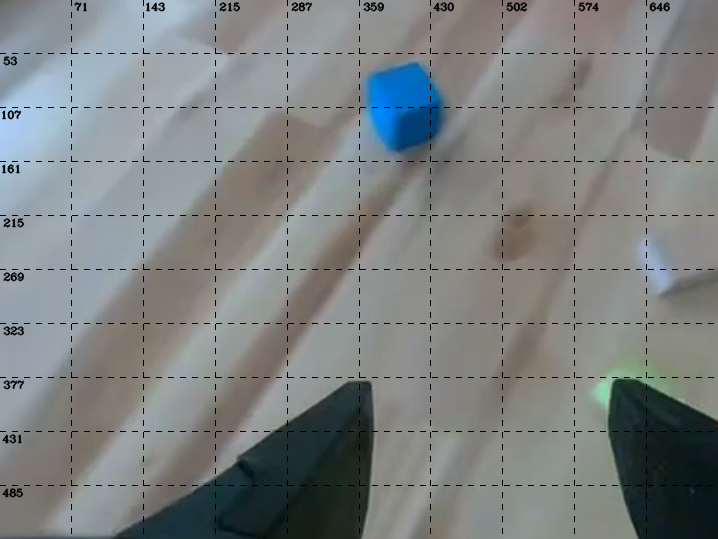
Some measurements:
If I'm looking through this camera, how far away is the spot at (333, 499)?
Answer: 7.9 cm.
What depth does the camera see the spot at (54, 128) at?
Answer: 36.1 cm.
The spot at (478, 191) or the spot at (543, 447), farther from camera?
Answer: The spot at (478, 191).
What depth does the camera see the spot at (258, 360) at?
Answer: 29.5 cm.
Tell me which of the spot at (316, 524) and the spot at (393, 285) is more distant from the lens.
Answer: The spot at (393, 285).
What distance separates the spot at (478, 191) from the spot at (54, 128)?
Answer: 22.9 cm.
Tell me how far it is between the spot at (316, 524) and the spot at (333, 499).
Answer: 0.7 cm.
